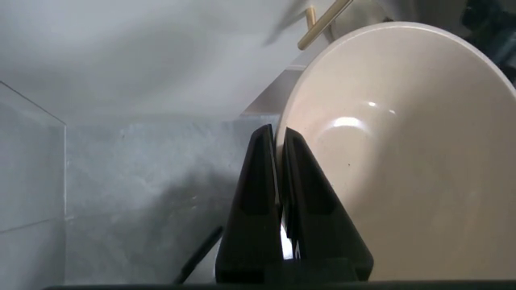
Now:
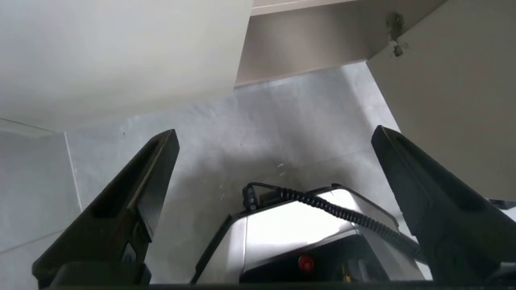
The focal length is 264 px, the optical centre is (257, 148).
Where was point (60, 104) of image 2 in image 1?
[95, 103]
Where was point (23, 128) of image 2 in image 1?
[42, 116]
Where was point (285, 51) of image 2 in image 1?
[283, 92]
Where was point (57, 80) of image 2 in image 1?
[112, 85]
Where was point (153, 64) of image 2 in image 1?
[193, 87]
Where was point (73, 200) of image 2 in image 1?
[59, 193]
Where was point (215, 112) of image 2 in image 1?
[211, 132]
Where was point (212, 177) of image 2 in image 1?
[199, 191]
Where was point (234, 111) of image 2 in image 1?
[228, 134]
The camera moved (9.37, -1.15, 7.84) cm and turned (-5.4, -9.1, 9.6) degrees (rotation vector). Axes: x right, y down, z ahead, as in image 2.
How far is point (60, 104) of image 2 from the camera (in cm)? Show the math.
Same point in image 1: (95, 103)
Lens distortion: small
Without the rotation = (95, 103) rotated by (5.4, 9.1, -9.6) degrees = (139, 104)
Parallax in x = 139 − 60 = 79 px
Pixels from centre = 139 − 257 = -118 px
Depth = (focal length × move right − pixels from centre × move ahead) ÷ parallax = (264 × 9.37 − (-118) × 7.84) ÷ 79 = (2473.68 − (-925.12)) ÷ 79 = 3398.8 ÷ 79 = 43.0 cm
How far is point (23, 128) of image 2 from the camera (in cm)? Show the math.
Same point in image 1: (42, 116)
Lens distortion: small
Without the rotation = (42, 116) rotated by (5.4, 9.1, -9.6) degrees = (99, 125)
Parallax in x = 99 − 23 = 76 px
Pixels from centre = 99 − 257 = -158 px
Depth = (focal length × move right − pixels from centre × move ahead) ÷ parallax = (264 × 9.37 − (-158) × 7.84) ÷ 76 = (2473.68 − (-1238.72)) ÷ 76 = 3712.4 ÷ 76 = 48.8 cm
